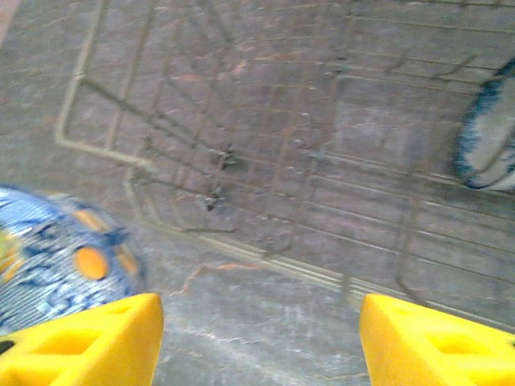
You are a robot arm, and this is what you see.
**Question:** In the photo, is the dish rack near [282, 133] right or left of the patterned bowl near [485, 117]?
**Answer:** left

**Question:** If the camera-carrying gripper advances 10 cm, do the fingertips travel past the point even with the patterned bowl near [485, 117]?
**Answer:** No

